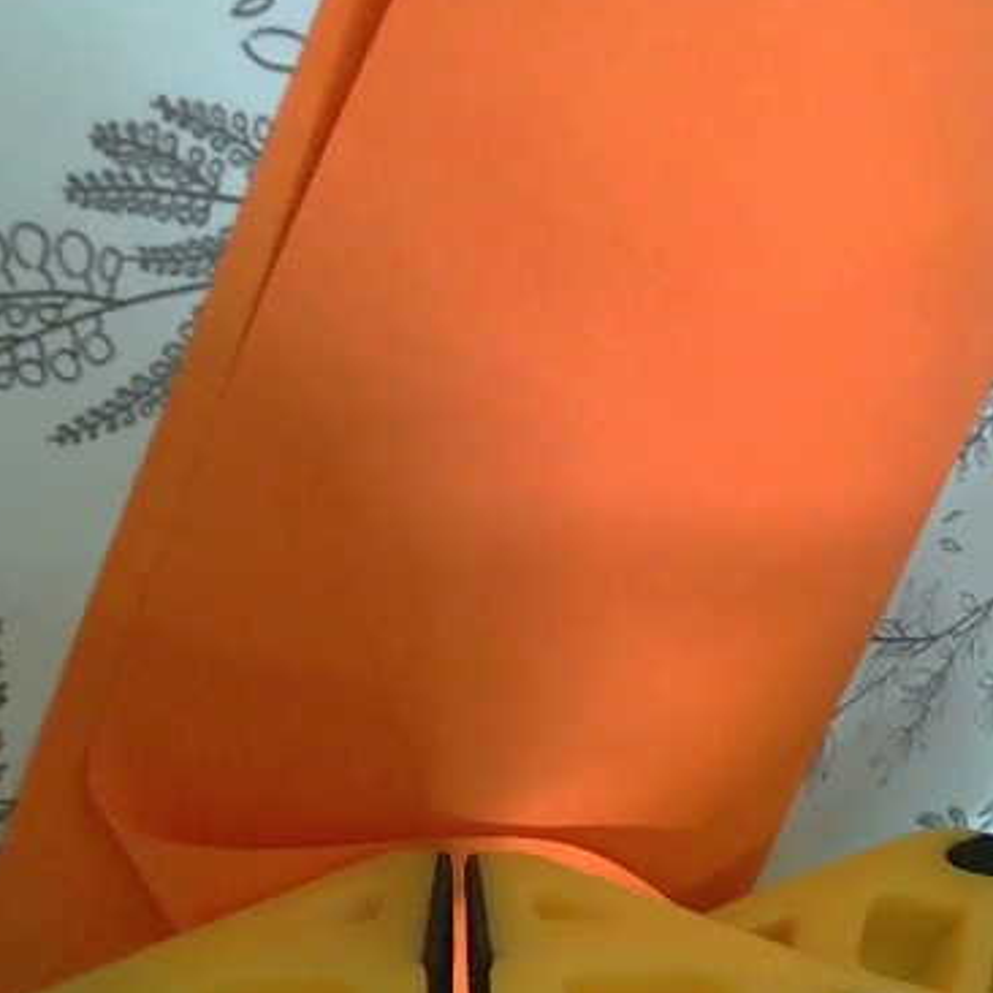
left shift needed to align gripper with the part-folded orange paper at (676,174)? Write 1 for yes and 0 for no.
0
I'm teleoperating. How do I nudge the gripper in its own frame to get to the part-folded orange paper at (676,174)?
right by 1.9 cm / up by 5.8 cm / forward by 2.6 cm
